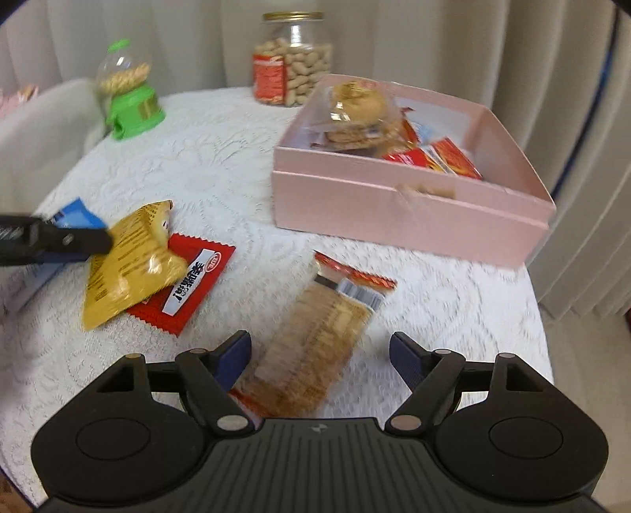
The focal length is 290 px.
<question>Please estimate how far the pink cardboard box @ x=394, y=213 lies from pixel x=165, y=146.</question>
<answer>Around 29.4 centimetres.</answer>
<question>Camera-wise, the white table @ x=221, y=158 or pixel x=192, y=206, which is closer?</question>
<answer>Pixel x=192, y=206.</answer>
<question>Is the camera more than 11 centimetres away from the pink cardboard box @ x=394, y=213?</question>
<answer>Yes.</answer>
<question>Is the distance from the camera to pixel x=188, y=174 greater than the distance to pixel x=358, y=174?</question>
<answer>Yes.</answer>
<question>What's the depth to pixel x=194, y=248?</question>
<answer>Around 20.4 centimetres.</answer>
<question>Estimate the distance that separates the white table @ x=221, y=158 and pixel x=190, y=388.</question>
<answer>Around 27.5 centimetres.</answer>
